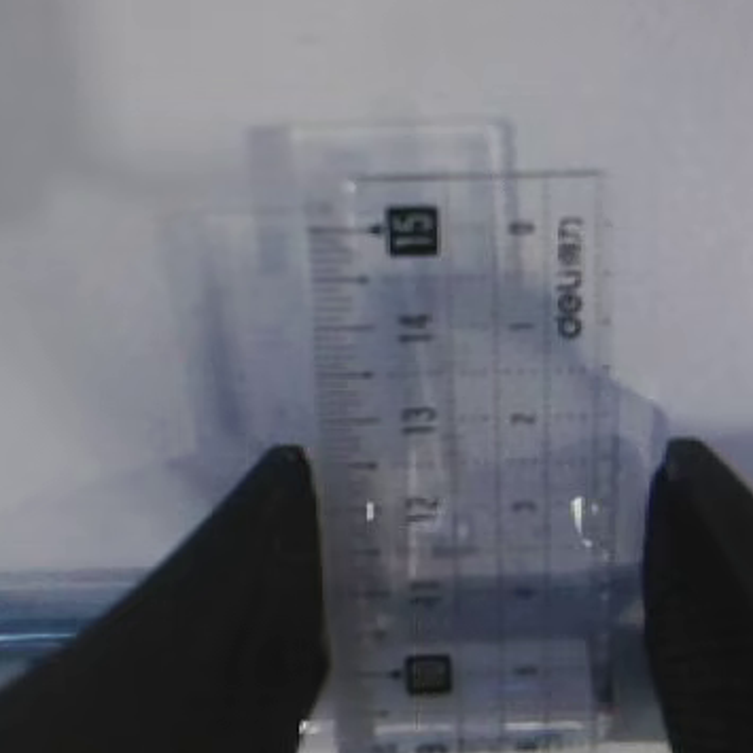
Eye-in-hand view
Query: distance camera the ruler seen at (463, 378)
Measure in cm. No need to be exact. Write numbers in words.
Result: Eleven centimetres.
